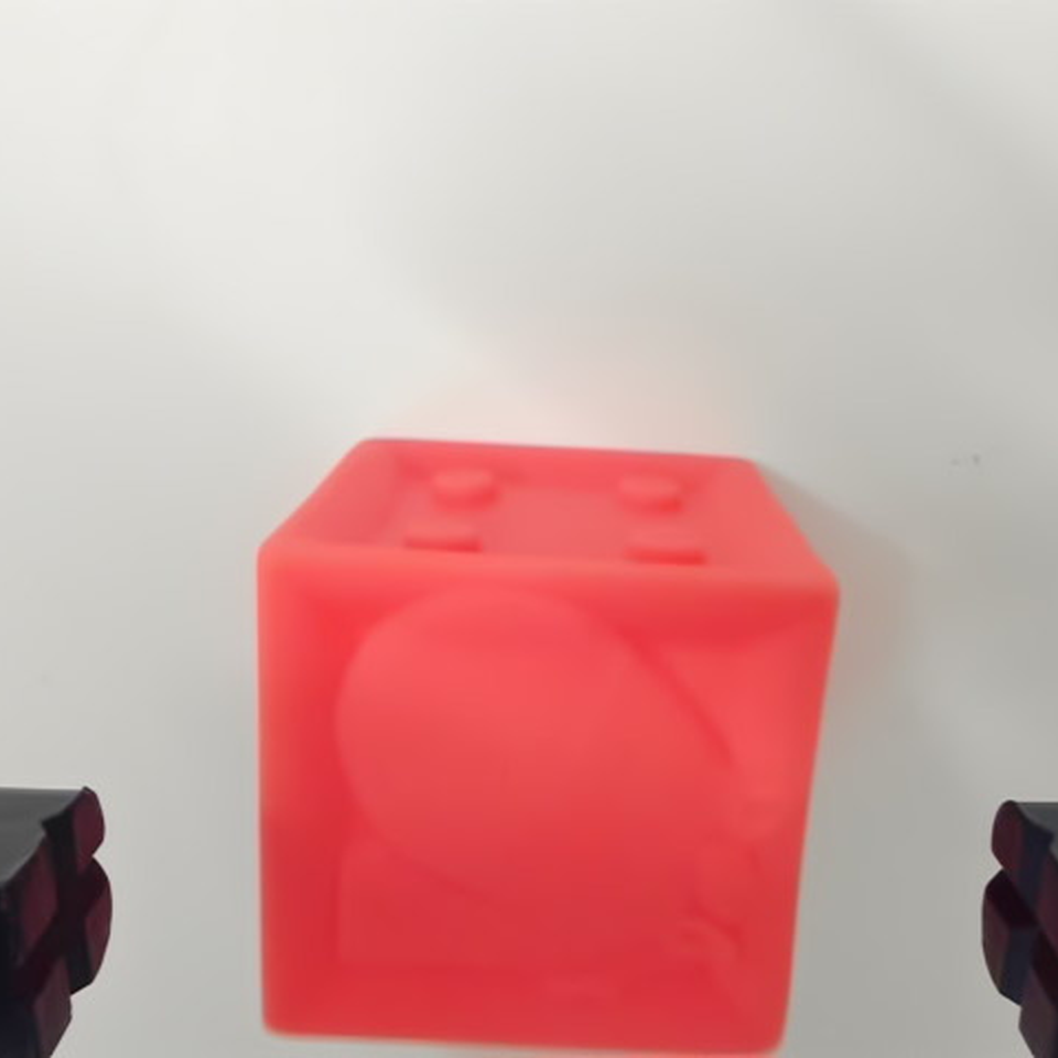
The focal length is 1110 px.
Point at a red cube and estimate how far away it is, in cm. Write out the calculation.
Pixel: (545, 660)
Edge pixels: (263, 733), (811, 760)
Apparent size = √((811 − 263)² + (760 − 733)²) = 549 px
Actual size ≈ 5.3 cm
Depth = focal length × actual size ÷ apparent size = 1110 × 5.3 ÷ 549 = 10.7 cm
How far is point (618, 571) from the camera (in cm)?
10.4
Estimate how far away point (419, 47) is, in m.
0.139
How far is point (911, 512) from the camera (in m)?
0.157
